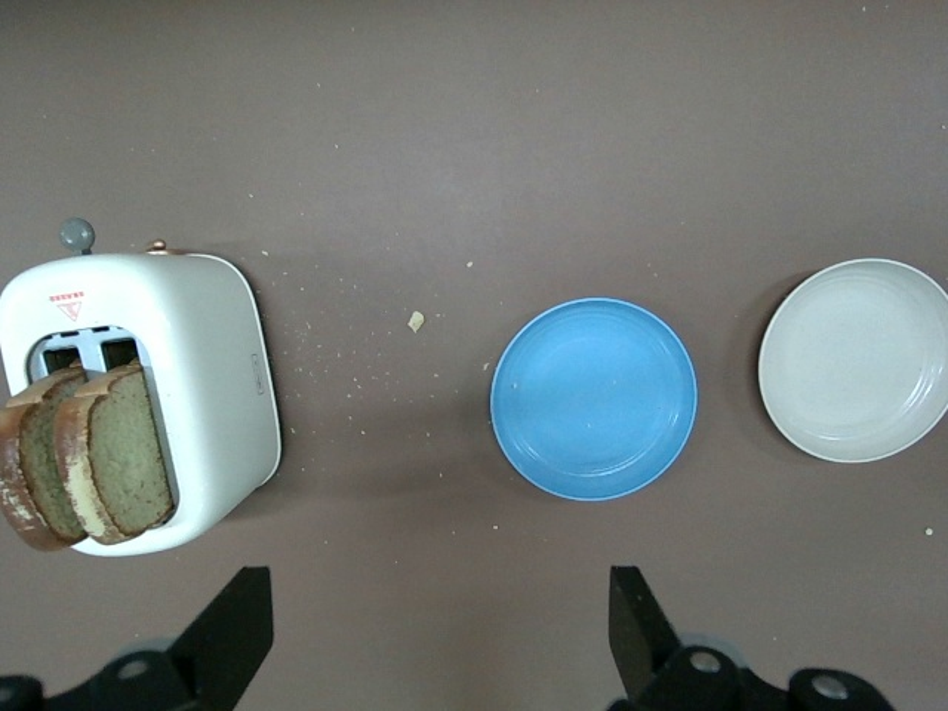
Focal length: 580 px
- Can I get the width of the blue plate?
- 19.8 cm.
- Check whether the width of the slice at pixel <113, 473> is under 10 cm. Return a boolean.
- True
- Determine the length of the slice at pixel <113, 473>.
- 10.5 cm.
